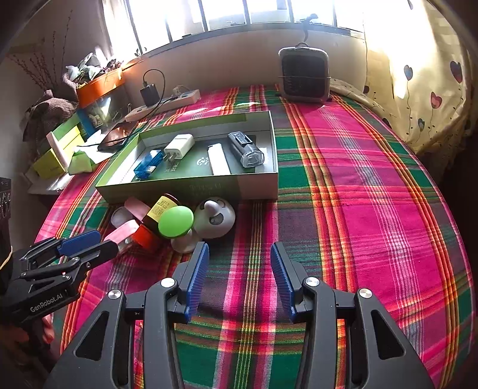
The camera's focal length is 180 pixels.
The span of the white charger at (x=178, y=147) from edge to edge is 5cm.
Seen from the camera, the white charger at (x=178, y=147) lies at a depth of 25cm.
